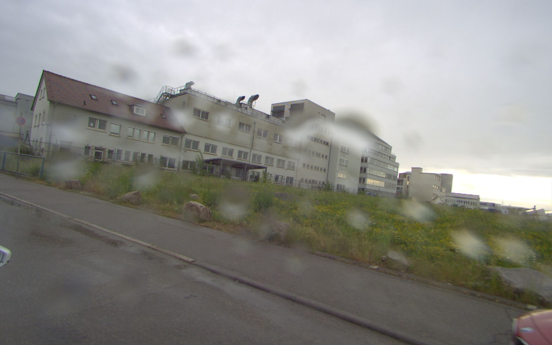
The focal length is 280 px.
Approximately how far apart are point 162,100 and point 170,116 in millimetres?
5098

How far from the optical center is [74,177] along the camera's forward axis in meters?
14.8

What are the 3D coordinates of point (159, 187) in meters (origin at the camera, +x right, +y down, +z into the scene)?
(-5.79, 0.36, 14.01)

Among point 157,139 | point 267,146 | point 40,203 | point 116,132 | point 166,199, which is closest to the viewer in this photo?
point 40,203

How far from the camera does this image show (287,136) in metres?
60.6

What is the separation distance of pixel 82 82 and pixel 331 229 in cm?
4281

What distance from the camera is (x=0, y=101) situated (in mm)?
64460

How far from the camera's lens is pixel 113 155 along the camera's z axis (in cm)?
3624

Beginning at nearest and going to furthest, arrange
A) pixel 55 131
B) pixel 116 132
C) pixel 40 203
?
1. pixel 40 203
2. pixel 55 131
3. pixel 116 132

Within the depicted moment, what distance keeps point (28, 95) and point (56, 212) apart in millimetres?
82333

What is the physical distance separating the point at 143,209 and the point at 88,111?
3100 centimetres

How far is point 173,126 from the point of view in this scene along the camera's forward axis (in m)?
42.1

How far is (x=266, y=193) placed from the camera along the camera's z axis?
11852 millimetres

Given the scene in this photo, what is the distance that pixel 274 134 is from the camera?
188 feet

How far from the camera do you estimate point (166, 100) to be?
47.8m

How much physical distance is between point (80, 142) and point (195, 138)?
50.4 feet

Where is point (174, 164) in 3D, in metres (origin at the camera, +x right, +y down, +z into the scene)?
(-13.19, -1.96, 36.45)

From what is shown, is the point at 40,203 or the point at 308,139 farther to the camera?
the point at 308,139

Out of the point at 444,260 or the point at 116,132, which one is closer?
the point at 444,260

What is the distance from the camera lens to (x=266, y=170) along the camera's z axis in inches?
1941

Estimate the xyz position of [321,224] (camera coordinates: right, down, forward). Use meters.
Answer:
(1.37, 1.31, 8.73)

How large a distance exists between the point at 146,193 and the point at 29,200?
3523mm
